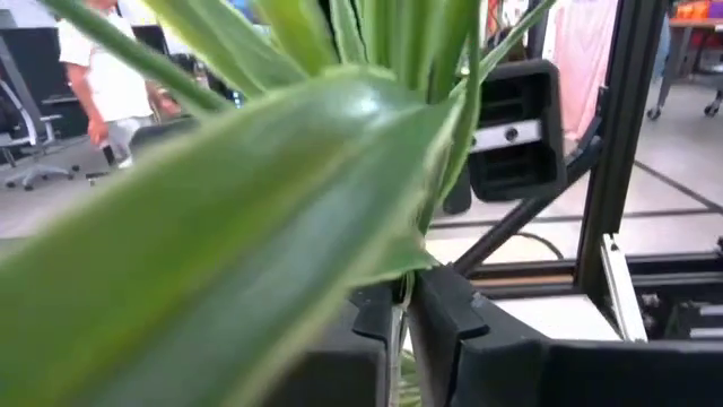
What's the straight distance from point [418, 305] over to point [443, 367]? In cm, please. They're about 1.7 centimeters apart.
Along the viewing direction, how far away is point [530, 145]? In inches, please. The depth is 7.0 inches.
